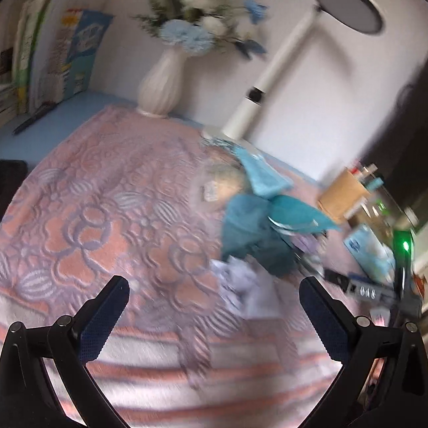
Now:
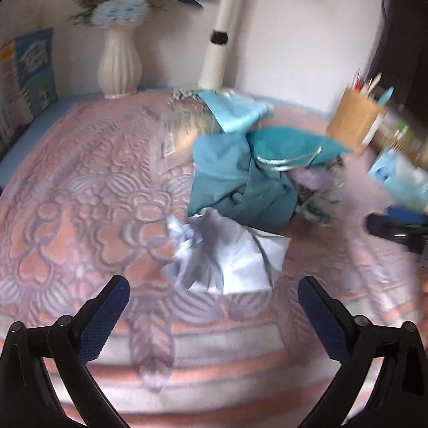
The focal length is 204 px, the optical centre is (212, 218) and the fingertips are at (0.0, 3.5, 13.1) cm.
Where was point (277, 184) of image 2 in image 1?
[283, 244]
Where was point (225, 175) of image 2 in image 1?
[247, 228]
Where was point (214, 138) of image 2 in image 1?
[247, 197]
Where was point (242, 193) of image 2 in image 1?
[259, 246]
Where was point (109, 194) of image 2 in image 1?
[157, 220]
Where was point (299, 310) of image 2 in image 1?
[288, 336]
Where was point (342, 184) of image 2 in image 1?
[324, 251]
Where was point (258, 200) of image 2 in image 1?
[269, 254]
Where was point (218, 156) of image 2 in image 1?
[246, 212]
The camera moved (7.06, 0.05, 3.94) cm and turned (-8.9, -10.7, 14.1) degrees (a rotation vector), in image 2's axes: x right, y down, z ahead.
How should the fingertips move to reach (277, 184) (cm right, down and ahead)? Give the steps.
Match in image 1: (283, 244)
Lens distortion: small
Corrected for the turn = (283, 244) rotated by (8.9, 10.7, -14.1) degrees = (330, 189)
Disparity in x = 330 - 277 = 53 px
Pixels from centre = 330 - 212 = 118 px
Depth = (focal length · move right - pixels from centre · move ahead) / disparity = (204 · 7.06 - 118 · 3.94) / 53 = (1440.24 - 464.92) / 53 = 975.32 / 53 = 18.4 cm
Right of the camera ≈ 6.1 cm
Down from the camera ≈ -3.2 cm
From the fingertips = (right, down, depth) - fingertips = (6.1, -3.2, 18.4) - (0.0, 3.5, 13.1) = (6.1, -6.7, 5.3) cm
Between the fingers? no
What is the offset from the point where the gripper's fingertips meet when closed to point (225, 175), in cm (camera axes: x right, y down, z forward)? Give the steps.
Match in image 1: (247, 228)
Lens distortion: small
Corrected for the turn = (247, 228) rotated by (8.9, 10.7, -14.1) degrees = (286, 182)
Disparity in x = 286 - 225 = 61 px
Pixels from centre = 286 - 212 = 74 px
Depth = (focal length · move right - pixels from centre · move ahead) / disparity = (204 · 7.06 - 74 · 3.94) / 61 = (1440.24 - 291.56) / 61 = 1148.68 / 61 = 18.8 cm
Right of the camera = (x - centre x) · depth / focal length = (225 - 212) · 18.8 / 204 = 1.2 cm
Down from the camera = (y - centre y) · depth / focal length = (175 - 218) · 18.8 / 204 = -4.0 cm
From the fingertips = (right, down, depth) - fingertips = (1.2, -4.0, 18.8) - (0.0, 3.5, 13.1) = (1.2, -7.5, 5.7) cm
Between the fingers? no
